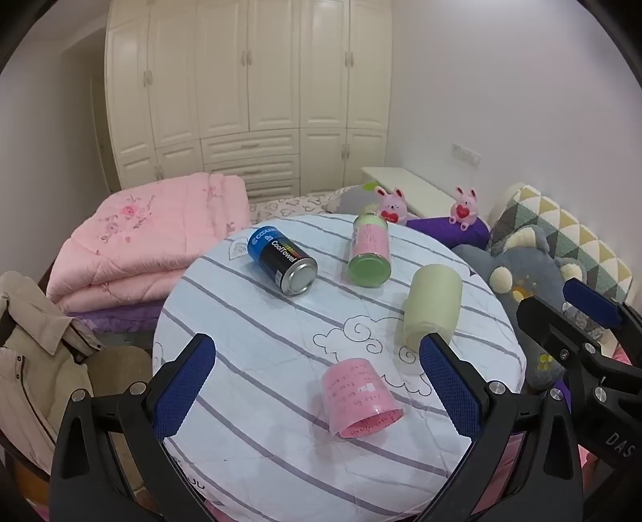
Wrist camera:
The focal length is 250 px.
Distance of the surface at (314, 175) from the lens? Answer in a sentence.
From the viewpoint of this photo, the surface at (314, 175) is 6.7 feet away.
farther from camera: the surface at (401, 205) or the surface at (167, 391)? Answer in a sentence.
Of the pair the surface at (401, 205) and the surface at (167, 391), the one farther out is the surface at (401, 205).
what's the real distance the surface at (167, 391) to the surface at (287, 93)
Answer in a sentence.
The direct distance between the surface at (167, 391) and the surface at (287, 93) works out to 6.7 feet.
